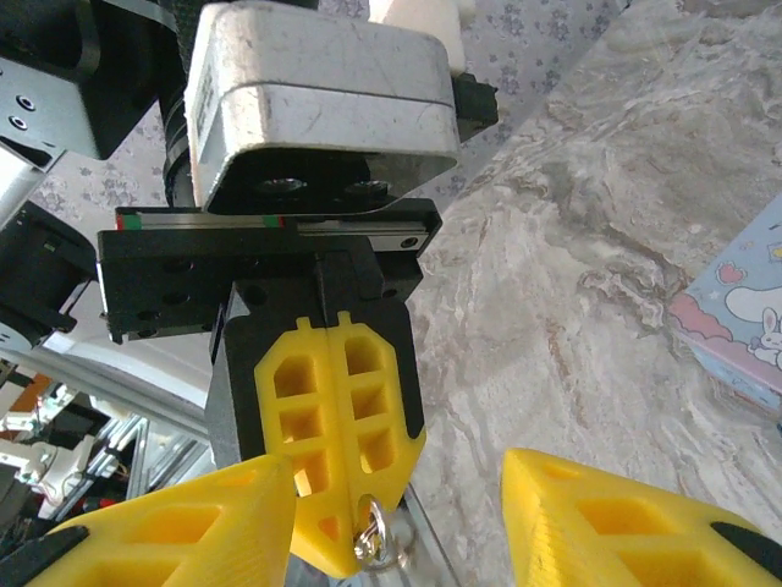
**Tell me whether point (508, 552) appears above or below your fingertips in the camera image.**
Below.

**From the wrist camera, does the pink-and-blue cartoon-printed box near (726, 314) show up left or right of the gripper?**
Right.

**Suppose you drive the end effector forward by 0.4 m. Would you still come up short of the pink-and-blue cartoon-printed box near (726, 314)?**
No.

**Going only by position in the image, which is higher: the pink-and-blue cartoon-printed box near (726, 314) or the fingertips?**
The pink-and-blue cartoon-printed box near (726, 314).

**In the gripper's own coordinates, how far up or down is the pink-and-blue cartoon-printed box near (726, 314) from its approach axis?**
0.065 m down.

